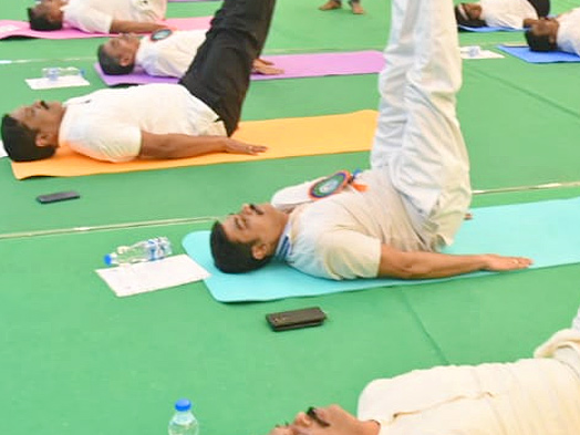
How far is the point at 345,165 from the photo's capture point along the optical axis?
16.9 ft

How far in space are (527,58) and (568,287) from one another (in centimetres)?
405

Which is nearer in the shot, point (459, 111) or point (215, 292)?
point (215, 292)

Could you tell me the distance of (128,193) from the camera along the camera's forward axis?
482 centimetres

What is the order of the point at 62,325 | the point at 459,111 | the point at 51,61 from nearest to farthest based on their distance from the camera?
the point at 62,325, the point at 459,111, the point at 51,61

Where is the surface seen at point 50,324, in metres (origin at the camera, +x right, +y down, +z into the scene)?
(-0.80, 0.36, 3.54)

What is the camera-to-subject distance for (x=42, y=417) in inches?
118

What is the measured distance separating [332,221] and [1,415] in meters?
1.34

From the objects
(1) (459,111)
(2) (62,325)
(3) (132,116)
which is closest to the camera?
(2) (62,325)

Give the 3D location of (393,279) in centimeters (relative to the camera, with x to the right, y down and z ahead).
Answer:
(39, 24, 382)

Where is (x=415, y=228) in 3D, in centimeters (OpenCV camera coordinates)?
(48, 4, 382)

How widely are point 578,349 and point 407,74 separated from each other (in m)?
1.59

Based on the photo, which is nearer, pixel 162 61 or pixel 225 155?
pixel 225 155

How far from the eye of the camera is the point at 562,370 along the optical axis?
2.42 m

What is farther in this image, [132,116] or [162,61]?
[162,61]

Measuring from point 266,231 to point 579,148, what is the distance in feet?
7.87

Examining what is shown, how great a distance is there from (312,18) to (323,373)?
20.2 ft

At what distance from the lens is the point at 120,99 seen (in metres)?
5.17

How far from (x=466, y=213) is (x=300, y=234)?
0.71m

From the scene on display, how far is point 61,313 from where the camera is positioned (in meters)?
3.62

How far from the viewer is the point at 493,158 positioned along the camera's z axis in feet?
17.3

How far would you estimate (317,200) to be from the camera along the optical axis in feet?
12.9

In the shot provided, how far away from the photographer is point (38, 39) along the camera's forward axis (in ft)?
26.0
